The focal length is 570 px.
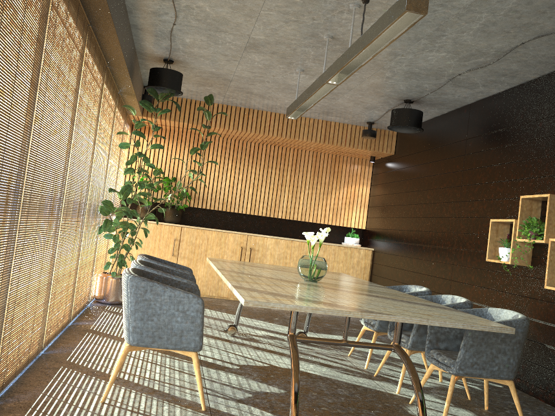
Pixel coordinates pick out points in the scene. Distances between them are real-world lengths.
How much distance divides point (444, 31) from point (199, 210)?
6.83 meters

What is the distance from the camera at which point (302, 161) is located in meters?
11.6

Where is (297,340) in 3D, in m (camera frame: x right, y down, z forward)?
(0.15, 0.99, 4.30)

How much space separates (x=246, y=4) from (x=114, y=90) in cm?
297

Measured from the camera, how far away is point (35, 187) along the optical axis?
412 cm

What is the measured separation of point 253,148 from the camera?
37.3ft

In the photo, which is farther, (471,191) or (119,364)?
(471,191)

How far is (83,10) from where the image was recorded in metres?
4.93

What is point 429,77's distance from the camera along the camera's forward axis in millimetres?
7115

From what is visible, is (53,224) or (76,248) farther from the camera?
(76,248)

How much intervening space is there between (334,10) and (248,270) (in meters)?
2.72

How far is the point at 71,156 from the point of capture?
5294 mm

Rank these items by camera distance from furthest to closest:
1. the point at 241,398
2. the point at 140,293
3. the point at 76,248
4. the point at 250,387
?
the point at 76,248 → the point at 250,387 → the point at 241,398 → the point at 140,293

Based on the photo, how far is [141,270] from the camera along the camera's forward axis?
184 inches

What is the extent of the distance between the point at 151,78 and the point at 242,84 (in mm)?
1519

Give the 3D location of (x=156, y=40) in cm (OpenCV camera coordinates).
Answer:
(-148, -204, 693)

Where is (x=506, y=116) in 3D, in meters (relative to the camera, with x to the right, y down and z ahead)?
(2.84, -1.13, 7.16)

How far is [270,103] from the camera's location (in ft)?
31.7

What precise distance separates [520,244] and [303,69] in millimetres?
3376

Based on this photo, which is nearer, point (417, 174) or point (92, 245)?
point (92, 245)

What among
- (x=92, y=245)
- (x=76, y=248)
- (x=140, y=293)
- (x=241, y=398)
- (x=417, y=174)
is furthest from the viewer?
(x=417, y=174)

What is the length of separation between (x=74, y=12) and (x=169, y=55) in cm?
291

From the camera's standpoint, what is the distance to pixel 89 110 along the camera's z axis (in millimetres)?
5955
